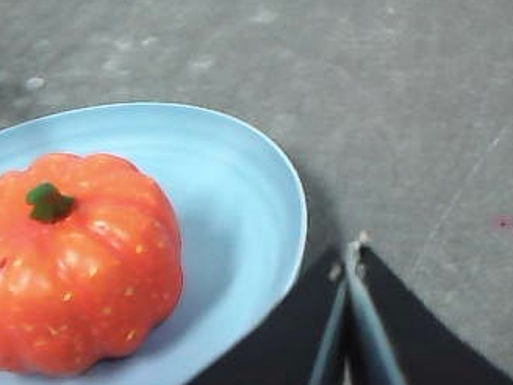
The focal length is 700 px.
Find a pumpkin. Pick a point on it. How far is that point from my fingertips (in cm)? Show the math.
Where the fingertips would meet: pixel (348, 262), depth ≈ 13.4 cm
Pumpkin: pixel (57, 273), depth ≈ 22.2 cm
Ahead = object depth − fingertip depth = 22.2 − 13.4 = 8.8 cm
Right of the fingertips ≈ -9.1 cm
Down from the fingertips ≈ 2.0 cm
Straight-line distance = √(ahead² + right² + down²) = √(8.8² + (-9.1)² + 2.0²) = 12.8 cm
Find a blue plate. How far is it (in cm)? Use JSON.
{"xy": [233, 187], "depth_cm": 31.9}
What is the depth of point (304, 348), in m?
0.090
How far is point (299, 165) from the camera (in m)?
0.338
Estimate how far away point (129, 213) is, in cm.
23.8
